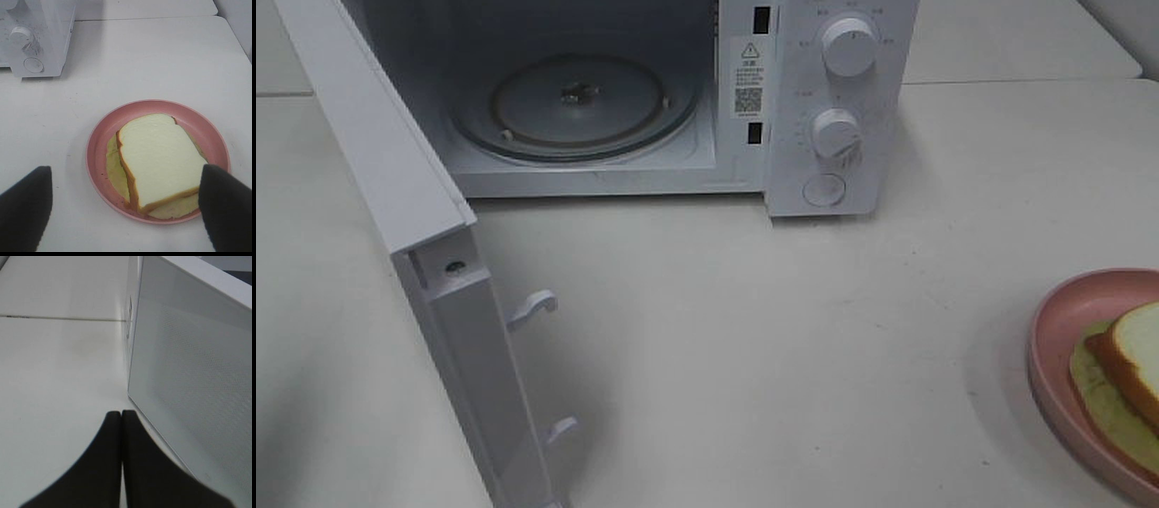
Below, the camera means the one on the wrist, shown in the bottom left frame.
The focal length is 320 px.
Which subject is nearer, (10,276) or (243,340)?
(243,340)

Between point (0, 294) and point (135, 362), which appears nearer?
point (135, 362)

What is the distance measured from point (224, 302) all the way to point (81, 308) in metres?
0.48

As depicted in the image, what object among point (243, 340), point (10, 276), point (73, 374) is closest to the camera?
point (243, 340)

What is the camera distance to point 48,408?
1.554 ft

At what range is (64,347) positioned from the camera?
582mm

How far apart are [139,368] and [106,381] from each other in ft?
0.38

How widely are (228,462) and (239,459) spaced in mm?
19

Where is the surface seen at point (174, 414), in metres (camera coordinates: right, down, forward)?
(0.058, 0.038, 0.379)

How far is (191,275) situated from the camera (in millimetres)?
257

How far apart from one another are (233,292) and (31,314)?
1.650 ft

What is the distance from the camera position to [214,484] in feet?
1.17

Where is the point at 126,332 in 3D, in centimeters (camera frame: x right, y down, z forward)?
(0.1, -9.4, 61.1)

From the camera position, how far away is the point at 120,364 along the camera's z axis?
0.55 m

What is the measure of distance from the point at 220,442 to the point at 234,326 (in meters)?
0.13

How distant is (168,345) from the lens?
33.4cm

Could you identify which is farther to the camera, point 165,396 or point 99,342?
point 99,342

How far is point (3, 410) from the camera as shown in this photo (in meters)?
0.47

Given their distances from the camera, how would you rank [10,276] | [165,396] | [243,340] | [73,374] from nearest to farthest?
[243,340]
[165,396]
[73,374]
[10,276]

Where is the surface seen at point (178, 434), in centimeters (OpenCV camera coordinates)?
(6.4, 6.4, 38.9)

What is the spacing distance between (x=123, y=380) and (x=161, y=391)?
5.77 inches

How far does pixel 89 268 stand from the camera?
2.651 ft

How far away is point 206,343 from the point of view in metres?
0.28
